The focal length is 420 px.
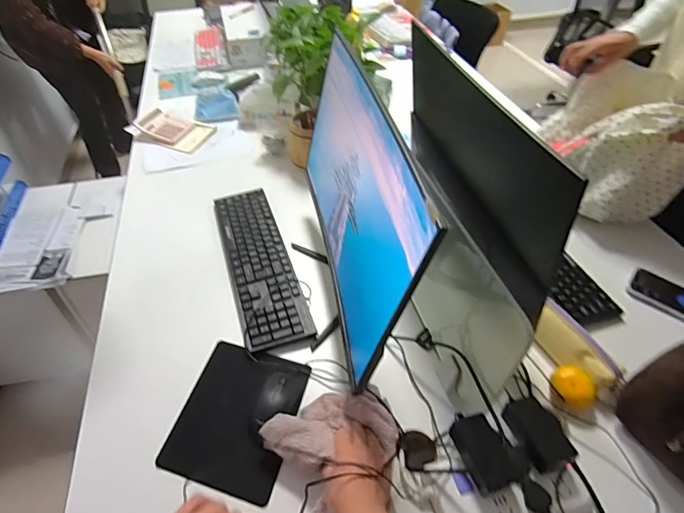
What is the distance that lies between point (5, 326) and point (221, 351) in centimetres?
99.4

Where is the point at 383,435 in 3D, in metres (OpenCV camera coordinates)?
(0.055, 0.257, 0.637)

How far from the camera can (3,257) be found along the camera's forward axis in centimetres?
104.2

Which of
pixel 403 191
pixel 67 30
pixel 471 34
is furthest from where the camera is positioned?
pixel 471 34

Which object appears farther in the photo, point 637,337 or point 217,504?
point 637,337

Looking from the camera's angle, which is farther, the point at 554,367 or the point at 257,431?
the point at 554,367

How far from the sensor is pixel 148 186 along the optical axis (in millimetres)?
1008

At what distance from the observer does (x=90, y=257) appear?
3.601ft

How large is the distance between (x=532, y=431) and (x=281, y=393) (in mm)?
355

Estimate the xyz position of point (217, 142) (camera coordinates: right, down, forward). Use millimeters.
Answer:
(-361, -330, 1161)

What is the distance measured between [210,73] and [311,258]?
91.1cm

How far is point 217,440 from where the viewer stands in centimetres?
62.9

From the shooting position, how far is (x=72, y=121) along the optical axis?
2088 millimetres

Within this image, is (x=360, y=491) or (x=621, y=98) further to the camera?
(x=621, y=98)

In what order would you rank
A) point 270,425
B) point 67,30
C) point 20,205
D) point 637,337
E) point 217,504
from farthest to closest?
point 67,30 → point 20,205 → point 637,337 → point 270,425 → point 217,504

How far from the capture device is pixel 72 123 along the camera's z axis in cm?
209.2

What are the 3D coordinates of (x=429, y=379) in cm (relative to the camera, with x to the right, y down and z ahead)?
(13.7, 19.8, 72.0)

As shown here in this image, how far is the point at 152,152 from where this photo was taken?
1.097 m

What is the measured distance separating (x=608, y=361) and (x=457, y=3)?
5.378 ft

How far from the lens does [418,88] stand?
87.9cm

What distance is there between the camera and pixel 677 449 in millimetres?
596

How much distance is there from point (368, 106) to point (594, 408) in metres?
0.570

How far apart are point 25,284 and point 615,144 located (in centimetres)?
139.9
